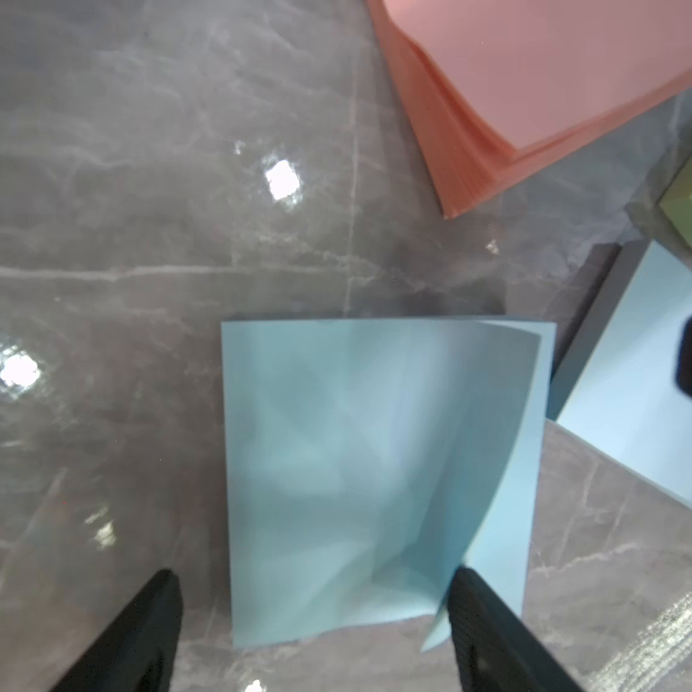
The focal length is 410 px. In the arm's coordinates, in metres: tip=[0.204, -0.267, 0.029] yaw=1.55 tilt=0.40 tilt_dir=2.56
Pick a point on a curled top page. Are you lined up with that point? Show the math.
Curled top page: pixel (386, 417)
Spot straight below the gripper: (310, 566)
Offset right in the picture: about 0.018 m
Offset up in the picture: about 0.035 m
Picture right, in the arm's axes = (cos(yaw), sin(yaw)) = (cos(1.55), sin(1.55)) = (0.021, 1.000)
Picture up, in the arm's axes = (-sin(yaw), cos(yaw)) = (-1.000, 0.021)
Move = offset right * picture right + offset up * picture up = 0.018 * (0.021, 1.000) + 0.035 * (-1.000, 0.021) = (-0.035, 0.019) m
Goal = tip + move = (0.204, -0.267) + (-0.035, 0.019) = (0.169, -0.248) m
Distance to move = sqrt((-0.035)^2 + 0.019^2) = 0.040 m
Lined up (within 0.02 m)? 0.040 >= 0.02, so no
